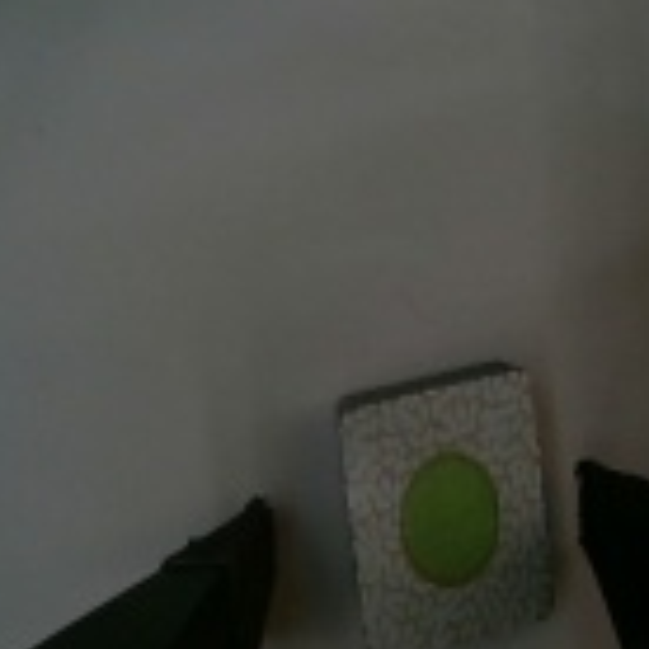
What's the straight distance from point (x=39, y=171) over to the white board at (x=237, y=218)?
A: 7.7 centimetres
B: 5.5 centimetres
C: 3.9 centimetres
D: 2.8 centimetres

C

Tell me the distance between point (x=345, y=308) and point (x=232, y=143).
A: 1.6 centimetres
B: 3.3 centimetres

B

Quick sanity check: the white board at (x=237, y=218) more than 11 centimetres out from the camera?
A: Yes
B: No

A

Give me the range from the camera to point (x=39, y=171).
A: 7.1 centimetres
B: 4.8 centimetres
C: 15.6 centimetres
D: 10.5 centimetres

C

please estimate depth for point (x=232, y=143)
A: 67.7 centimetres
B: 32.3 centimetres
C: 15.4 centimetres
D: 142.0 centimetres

C

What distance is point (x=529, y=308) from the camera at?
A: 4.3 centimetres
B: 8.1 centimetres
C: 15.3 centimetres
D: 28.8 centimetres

C

